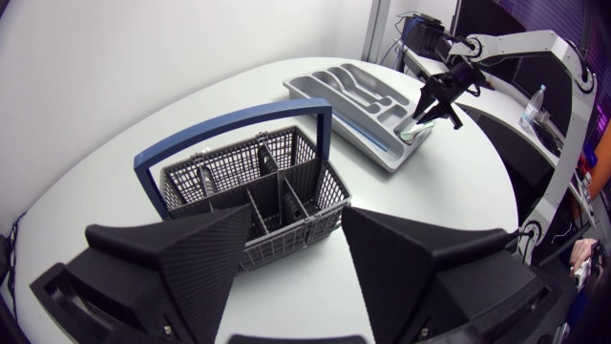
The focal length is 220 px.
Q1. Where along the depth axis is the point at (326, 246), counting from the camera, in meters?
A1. Roughly 0.324 meters

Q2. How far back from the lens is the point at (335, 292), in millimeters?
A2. Roughly 271 millimeters

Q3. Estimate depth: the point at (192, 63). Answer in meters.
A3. Roughly 0.569 meters

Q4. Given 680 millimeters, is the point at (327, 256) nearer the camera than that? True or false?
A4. True

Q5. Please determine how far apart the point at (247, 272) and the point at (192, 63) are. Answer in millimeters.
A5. Roughly 594 millimeters

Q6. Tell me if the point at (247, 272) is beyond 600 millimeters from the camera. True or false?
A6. False

